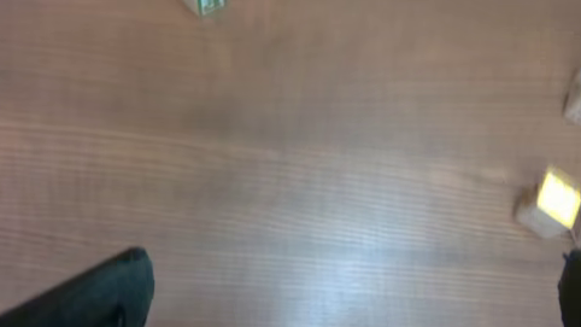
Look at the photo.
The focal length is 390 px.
Q: lateral offset of the yellow block near (558, 202) from the end effector's fingertips. Roughly is fine. 6 inches right
Tool tip moves 3.6 inches along its heading. Still short of the yellow block near (558, 202) afterwards? (Y/N) Y
